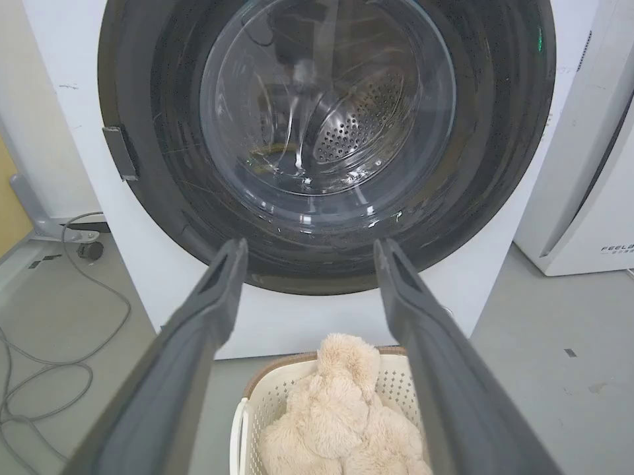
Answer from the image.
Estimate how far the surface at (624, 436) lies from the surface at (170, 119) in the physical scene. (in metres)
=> 0.865 m
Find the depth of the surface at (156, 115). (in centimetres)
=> 34.4 cm
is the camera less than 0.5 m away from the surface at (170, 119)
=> yes
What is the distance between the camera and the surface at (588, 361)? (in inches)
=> 25.5 in
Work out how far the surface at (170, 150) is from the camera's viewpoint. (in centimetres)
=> 37.0 cm
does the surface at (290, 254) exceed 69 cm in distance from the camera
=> no
